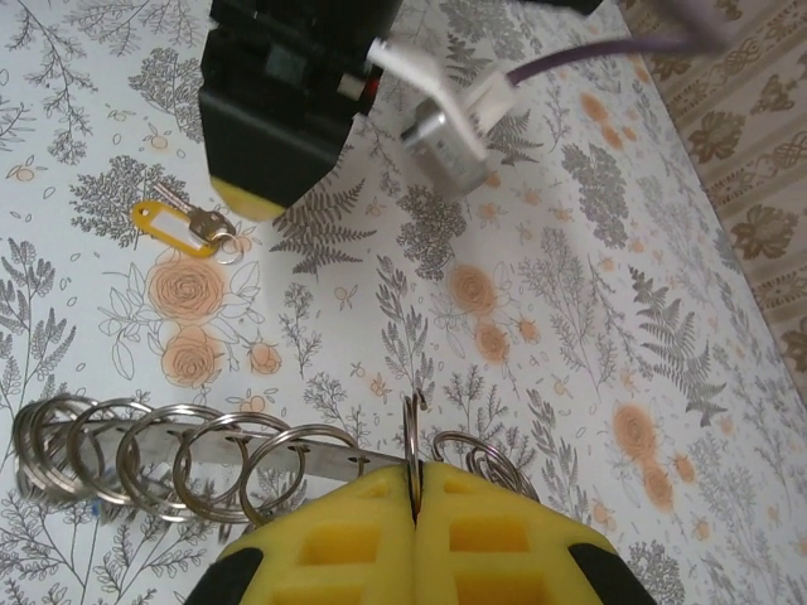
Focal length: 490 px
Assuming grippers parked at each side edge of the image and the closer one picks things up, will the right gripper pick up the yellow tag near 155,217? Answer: no
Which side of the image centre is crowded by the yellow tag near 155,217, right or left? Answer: left
